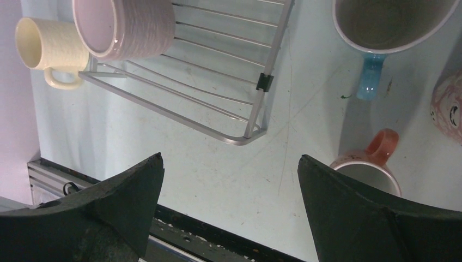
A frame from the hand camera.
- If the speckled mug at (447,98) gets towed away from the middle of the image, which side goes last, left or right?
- Left.
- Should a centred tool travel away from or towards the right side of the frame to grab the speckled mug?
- Towards.
